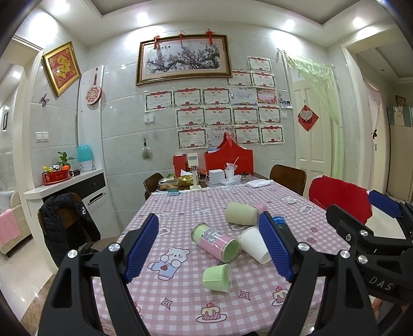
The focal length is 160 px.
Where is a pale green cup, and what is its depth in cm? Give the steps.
Location: (240, 213)
Endpoints: (239, 225), (243, 203)
Size in pixels = sqrt((243 - 239)^2 + (225 - 203)^2) = 22 px
Real size ≈ 7.5 cm
Depth = focal length * real size / size in pixels = 160 * 7.5 / 22 = 54.5 cm
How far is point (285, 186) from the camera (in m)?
1.05
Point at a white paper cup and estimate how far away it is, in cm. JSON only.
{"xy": [254, 244], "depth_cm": 34.3}
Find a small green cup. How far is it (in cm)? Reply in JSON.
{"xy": [216, 277], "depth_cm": 25.3}
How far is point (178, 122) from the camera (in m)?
1.43
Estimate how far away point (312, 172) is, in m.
2.13
